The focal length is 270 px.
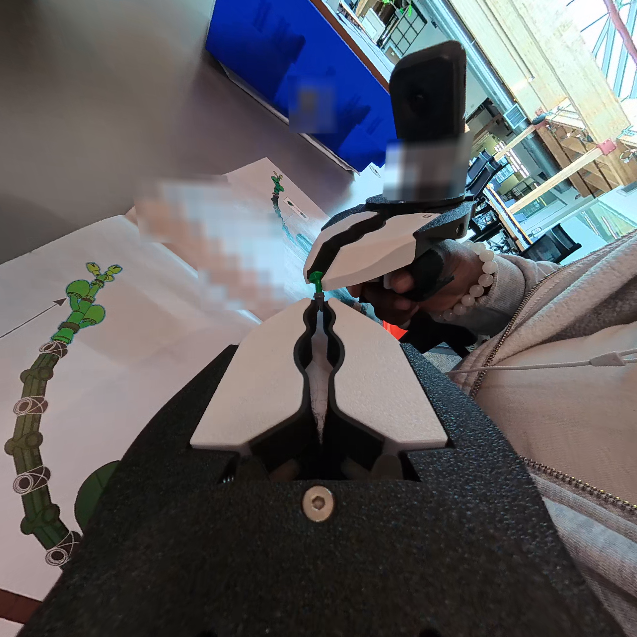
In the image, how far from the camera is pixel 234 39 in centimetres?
30.5

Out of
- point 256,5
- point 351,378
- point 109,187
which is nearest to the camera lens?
point 351,378

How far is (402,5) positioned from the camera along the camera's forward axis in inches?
180.75

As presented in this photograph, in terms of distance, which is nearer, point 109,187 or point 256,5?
point 109,187

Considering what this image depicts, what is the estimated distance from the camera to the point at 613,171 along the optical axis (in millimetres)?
4676

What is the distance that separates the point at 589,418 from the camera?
17.1 centimetres

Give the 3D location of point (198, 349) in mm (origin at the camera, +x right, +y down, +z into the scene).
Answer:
(-62, 16, 139)

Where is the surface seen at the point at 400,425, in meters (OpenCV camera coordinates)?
(0.021, 0.027, 0.068)

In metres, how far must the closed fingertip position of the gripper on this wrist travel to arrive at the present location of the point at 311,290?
0.081

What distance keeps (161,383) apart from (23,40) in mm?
240

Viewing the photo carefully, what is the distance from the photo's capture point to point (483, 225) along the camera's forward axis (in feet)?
12.755

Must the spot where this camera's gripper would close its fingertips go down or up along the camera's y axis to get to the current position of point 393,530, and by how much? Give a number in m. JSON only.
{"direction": "down", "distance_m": 0.045}

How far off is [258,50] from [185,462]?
0.432 meters

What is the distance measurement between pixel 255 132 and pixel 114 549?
1.213ft

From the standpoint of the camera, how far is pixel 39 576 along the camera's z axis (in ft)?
0.251

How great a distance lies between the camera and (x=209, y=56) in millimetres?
334

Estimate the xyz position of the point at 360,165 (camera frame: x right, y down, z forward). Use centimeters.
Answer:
(7.0, -25.9, 45.2)

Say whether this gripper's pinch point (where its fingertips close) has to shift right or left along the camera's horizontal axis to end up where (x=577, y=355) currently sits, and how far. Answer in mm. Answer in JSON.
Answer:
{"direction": "right", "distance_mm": 198}

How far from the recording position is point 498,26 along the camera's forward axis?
4.333 metres

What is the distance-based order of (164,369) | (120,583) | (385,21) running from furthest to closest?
(385,21) > (164,369) > (120,583)

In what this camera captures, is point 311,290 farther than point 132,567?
Yes

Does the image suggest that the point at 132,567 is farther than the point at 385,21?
No

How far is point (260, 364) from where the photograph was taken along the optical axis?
0.285 feet

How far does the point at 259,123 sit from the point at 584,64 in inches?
264.41

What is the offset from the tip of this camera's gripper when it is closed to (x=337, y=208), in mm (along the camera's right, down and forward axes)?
(24, -134, 204)

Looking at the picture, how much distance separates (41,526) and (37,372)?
0.164 feet

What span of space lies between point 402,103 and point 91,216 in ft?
0.660
